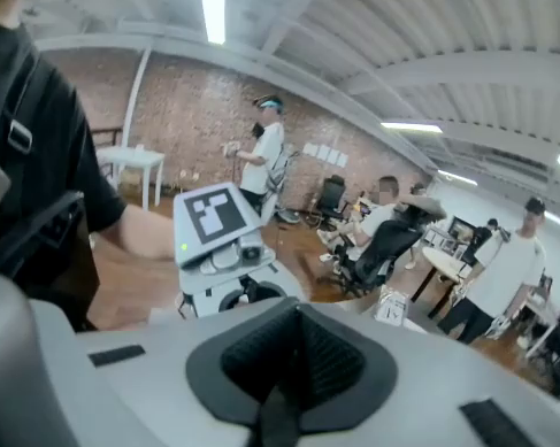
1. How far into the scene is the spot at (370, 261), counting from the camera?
1.38 meters
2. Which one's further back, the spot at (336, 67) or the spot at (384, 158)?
The spot at (384, 158)
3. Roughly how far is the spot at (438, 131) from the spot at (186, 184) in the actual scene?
4.23 meters
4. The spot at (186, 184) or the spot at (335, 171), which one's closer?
The spot at (186, 184)
